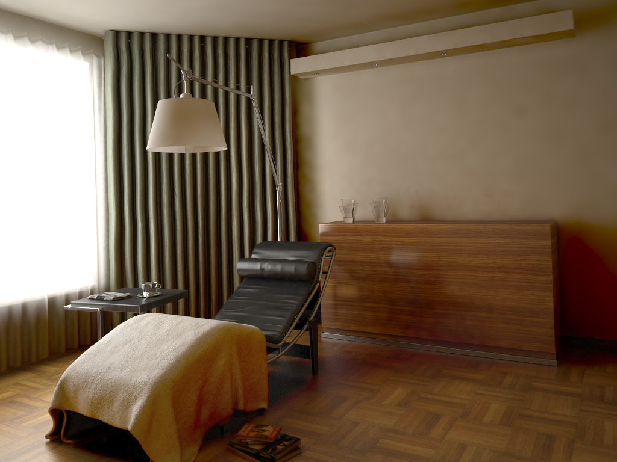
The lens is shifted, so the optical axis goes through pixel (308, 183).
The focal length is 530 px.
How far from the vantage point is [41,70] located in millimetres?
3820

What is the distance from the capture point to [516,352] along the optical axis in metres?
3.49

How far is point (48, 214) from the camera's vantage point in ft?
12.6

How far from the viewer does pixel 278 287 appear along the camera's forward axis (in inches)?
138

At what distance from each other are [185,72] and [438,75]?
2.08 m

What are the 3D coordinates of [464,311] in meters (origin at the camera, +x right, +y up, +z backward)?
(1.07, -0.88, -3.63)

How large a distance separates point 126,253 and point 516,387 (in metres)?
2.95

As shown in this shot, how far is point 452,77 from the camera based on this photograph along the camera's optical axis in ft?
13.5

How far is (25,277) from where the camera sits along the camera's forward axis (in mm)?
3672

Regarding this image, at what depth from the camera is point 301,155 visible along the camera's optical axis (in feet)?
15.7

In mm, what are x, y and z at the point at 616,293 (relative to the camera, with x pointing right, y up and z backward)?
(2066, -739, -3567)

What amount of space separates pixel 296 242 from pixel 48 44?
229 centimetres

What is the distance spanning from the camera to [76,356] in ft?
12.7

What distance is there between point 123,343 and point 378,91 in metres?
2.83

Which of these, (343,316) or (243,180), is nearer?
(343,316)

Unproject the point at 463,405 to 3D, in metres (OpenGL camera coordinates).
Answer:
(0.81, -1.17, -2.79)

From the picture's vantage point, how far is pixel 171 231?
4288mm

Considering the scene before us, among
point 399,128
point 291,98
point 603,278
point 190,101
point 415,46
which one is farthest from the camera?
point 291,98

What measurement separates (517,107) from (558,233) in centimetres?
94

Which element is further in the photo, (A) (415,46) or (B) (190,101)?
(A) (415,46)

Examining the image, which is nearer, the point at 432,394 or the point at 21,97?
the point at 432,394

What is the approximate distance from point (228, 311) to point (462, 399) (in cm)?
149

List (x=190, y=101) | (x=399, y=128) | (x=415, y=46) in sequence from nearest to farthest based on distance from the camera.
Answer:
(x=190, y=101), (x=415, y=46), (x=399, y=128)
